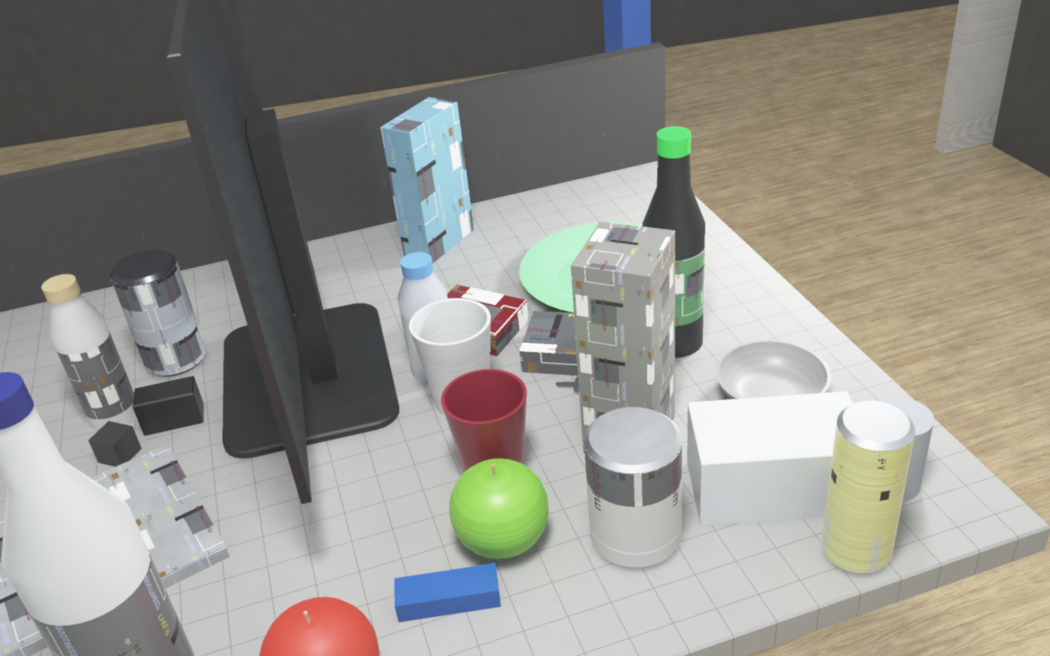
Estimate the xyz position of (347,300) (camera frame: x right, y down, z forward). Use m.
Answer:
(-0.205, -0.032, 1.142)

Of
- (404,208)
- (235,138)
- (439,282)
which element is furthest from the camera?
(404,208)

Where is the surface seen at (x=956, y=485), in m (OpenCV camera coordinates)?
(0.360, 0.131, 0.826)

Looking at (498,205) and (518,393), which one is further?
(498,205)

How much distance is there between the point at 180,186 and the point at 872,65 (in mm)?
2608

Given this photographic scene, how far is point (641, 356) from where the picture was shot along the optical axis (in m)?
0.807

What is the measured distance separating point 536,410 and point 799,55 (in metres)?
2.706

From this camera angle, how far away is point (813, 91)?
3.049m

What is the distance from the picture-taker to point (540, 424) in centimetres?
93.5

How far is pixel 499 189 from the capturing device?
1311 millimetres

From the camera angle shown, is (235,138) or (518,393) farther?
(518,393)

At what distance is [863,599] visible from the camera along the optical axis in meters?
0.752

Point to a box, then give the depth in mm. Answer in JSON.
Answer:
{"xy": [625, 321], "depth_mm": 793}

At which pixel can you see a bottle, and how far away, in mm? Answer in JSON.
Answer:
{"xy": [690, 234], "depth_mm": 922}

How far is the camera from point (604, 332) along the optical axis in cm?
80.8

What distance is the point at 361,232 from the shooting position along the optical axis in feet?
4.173

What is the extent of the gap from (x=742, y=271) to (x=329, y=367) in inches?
18.58

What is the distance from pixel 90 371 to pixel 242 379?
0.144 metres

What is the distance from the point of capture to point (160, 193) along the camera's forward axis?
3.843 ft
